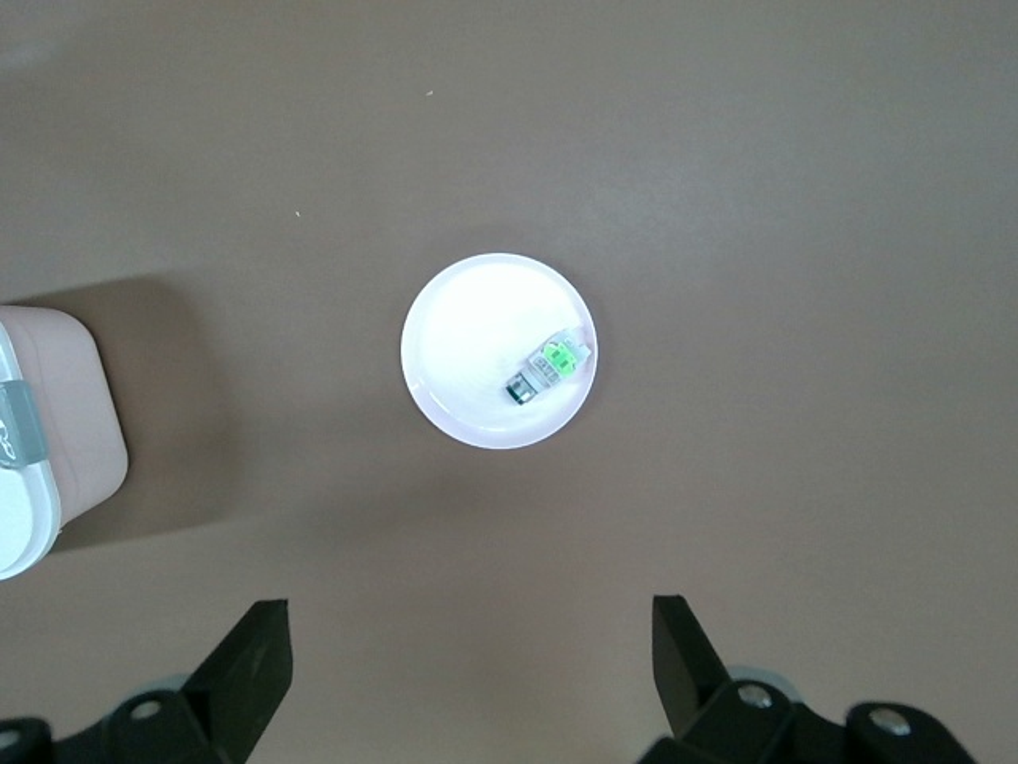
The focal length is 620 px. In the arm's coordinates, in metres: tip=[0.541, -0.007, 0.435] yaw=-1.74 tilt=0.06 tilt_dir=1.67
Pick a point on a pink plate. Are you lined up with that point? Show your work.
Pink plate: at (462, 341)
Going straight down, the gripper lands at: (523, 388)
Gap right in the picture ≈ -0.059 m
Gap up in the picture ≈ 0.044 m
Picture right, in the arm's axes = (cos(yaw), sin(yaw)) = (cos(-1.74), sin(-1.74)) = (-0.168, -0.986)
Picture up, in the arm's axes = (-sin(yaw), cos(yaw)) = (0.986, -0.168)
Move = gap right * picture right + gap up * picture up = -0.059 * (-0.168, -0.986) + 0.044 * (0.986, -0.168) = (0.053, 0.051) m
Target = tip + move = (0.541, -0.007) + (0.053, 0.051) = (0.594, 0.044) m
Distance to move = sqrt(0.053^2 + 0.051^2) = 0.074 m
Lined up (within 0.02 m)? 0.074 >= 0.02, so no
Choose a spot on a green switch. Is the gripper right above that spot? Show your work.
Green switch: at (549, 365)
Going straight down, the gripper lands at: (523, 388)
Gap right in the picture ≈ 0.024 m
Gap up in the picture ≈ 0.022 m
Picture right, in the arm's axes = (cos(yaw), sin(yaw)) = (cos(-1.74), sin(-1.74)) = (-0.168, -0.986)
Picture up, in the arm's axes = (-sin(yaw), cos(yaw)) = (0.986, -0.168)
Move = gap right * picture right + gap up * picture up = 0.024 * (-0.168, -0.986) + 0.022 * (0.986, -0.168) = (0.018, -0.027) m
Target = tip + move = (0.541, -0.007) + (0.018, -0.027) = (0.559, -0.034) m
Distance to move = sqrt(0.018^2 + (-0.027)^2) = 0.032 m
Lined up (within 0.02 m)? 0.032 >= 0.02, so no
